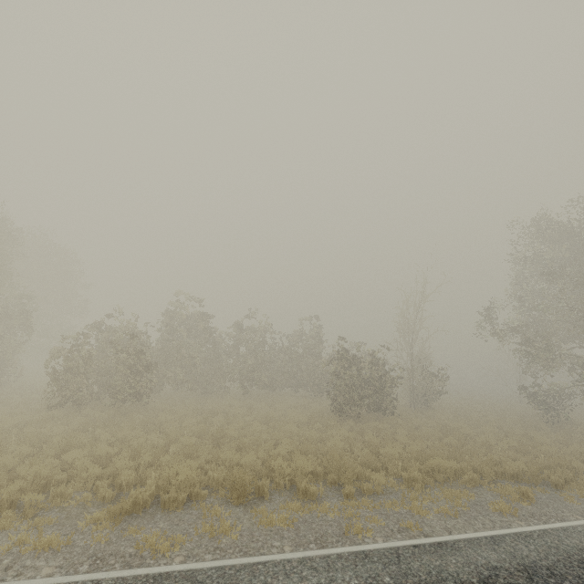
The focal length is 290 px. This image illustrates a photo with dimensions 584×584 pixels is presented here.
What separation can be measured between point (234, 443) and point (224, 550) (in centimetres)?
546

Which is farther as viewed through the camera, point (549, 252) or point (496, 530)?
point (549, 252)

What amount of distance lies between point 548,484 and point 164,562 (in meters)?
12.0

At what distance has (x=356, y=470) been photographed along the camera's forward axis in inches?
366

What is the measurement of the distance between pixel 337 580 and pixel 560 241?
815 inches

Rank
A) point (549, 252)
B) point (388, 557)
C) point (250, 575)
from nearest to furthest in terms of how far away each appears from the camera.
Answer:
point (250, 575), point (388, 557), point (549, 252)

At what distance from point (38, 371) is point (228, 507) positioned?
30.0 meters

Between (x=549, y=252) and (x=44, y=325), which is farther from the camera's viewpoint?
(x=44, y=325)

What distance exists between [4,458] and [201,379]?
49.8 ft

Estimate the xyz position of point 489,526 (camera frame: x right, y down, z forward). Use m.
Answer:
(4.68, 5.54, 6.91)

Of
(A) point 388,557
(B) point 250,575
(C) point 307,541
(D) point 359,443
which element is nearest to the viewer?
(B) point 250,575

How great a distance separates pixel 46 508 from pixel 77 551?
6.24 ft

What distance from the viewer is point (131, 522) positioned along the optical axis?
6.14m

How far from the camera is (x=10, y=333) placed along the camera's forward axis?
19453mm

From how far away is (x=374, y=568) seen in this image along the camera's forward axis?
197 inches

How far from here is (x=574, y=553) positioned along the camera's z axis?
5.77 meters

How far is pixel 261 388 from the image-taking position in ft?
75.9

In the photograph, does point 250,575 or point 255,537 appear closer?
point 250,575

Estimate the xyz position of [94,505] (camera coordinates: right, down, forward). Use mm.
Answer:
(-4538, 4894, 6707)

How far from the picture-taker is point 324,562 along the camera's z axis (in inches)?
200

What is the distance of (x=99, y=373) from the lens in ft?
57.7

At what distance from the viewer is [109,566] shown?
484cm

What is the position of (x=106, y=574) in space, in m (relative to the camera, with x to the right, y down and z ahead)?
(-2.87, 4.36, 4.51)
